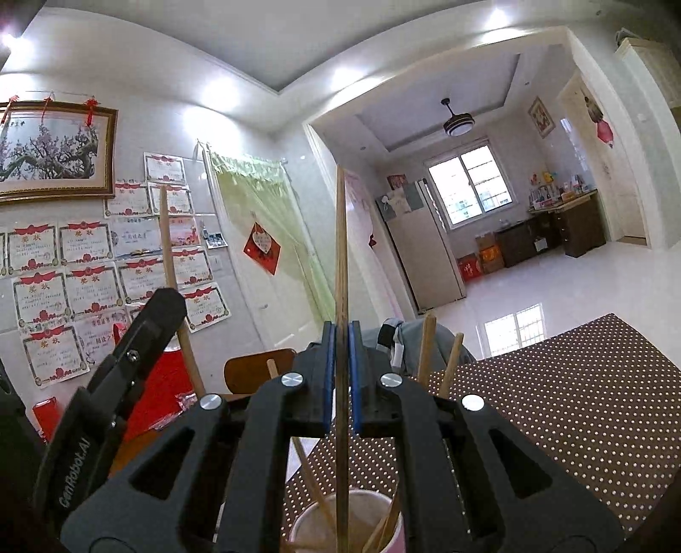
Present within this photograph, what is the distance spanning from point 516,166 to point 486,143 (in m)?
0.635

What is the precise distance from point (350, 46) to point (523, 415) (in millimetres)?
2343

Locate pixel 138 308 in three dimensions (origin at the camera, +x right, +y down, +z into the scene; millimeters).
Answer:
(-843, 187, 855)

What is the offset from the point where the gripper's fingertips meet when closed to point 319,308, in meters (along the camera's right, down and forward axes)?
(-0.185, 0.350, 2.161)

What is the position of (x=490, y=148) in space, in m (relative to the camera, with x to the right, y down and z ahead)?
(2.526, -1.944, 3.615)

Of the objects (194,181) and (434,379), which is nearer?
(434,379)

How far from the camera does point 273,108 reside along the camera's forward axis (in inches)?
79.18

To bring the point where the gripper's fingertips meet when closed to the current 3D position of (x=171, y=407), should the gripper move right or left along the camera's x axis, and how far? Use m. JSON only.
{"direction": "left", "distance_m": 0.570}

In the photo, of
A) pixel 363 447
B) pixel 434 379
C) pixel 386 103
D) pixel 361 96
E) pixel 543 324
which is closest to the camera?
pixel 363 447

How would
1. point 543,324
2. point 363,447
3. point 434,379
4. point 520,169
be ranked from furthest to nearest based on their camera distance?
point 520,169 → point 543,324 → point 434,379 → point 363,447

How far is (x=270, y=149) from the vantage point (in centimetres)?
230.2

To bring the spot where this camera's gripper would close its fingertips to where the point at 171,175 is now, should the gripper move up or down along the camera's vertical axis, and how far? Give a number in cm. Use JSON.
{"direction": "up", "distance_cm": 53.5}

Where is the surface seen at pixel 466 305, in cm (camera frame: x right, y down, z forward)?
(153.8, 51.1, 295.4)

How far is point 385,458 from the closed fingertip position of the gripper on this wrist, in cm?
29.3

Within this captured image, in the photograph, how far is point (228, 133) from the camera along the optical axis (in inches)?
70.39

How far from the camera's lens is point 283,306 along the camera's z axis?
6.270 ft

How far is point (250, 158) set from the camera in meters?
1.920

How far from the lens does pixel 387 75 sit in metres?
1.849

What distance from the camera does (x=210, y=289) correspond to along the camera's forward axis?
1253 mm

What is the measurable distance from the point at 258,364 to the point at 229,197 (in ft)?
3.855

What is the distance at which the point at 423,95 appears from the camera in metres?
2.651

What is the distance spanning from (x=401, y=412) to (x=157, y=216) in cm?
139.9

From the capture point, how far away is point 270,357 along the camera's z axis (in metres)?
0.899

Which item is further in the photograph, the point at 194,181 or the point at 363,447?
the point at 194,181

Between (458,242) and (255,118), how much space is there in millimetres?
3585

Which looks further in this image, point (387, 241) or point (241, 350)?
point (387, 241)

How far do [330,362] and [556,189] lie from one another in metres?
4.607
